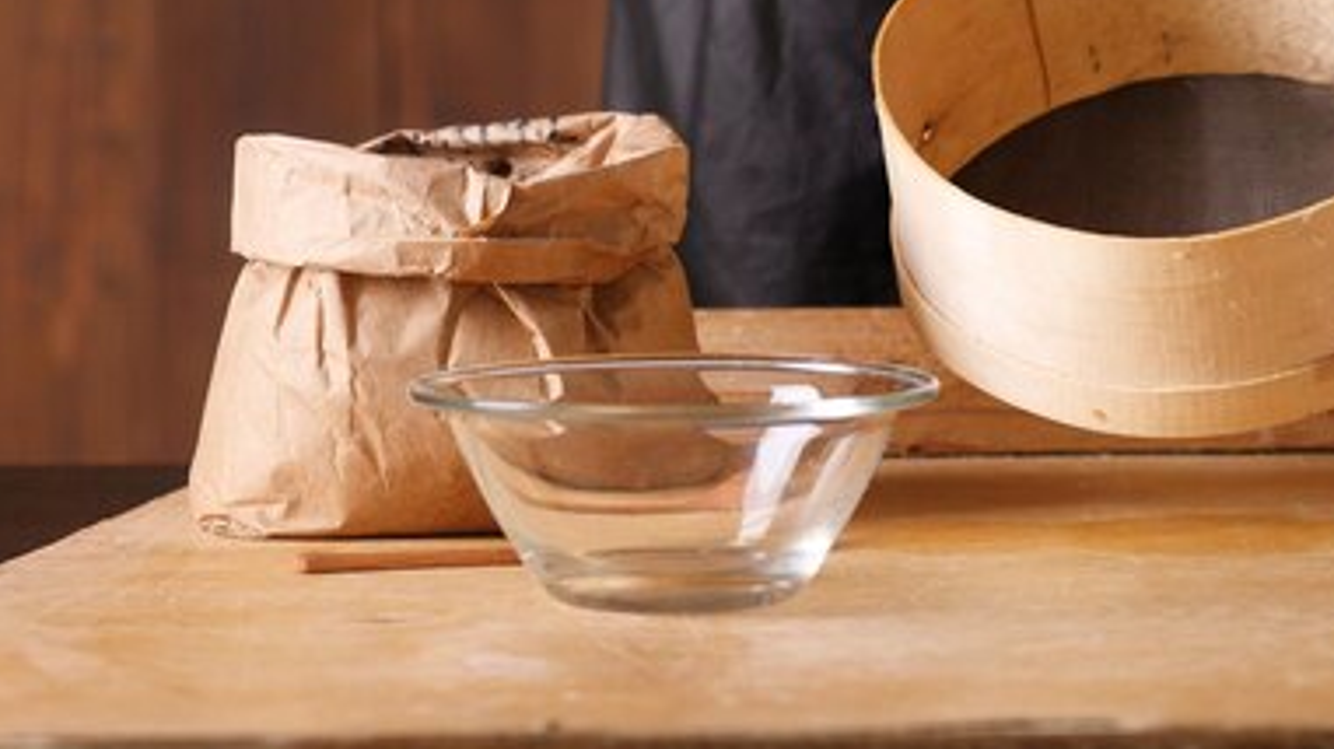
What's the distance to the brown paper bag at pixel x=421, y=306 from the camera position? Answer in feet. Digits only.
4.9

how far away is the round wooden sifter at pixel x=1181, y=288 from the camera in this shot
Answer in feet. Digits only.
4.7

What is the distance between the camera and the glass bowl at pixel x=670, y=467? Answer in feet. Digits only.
4.3

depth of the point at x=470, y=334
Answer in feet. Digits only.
4.9

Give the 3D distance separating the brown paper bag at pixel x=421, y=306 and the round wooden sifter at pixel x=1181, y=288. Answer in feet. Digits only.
0.8

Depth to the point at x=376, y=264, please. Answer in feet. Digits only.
4.9

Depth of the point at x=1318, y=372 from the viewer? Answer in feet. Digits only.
4.8

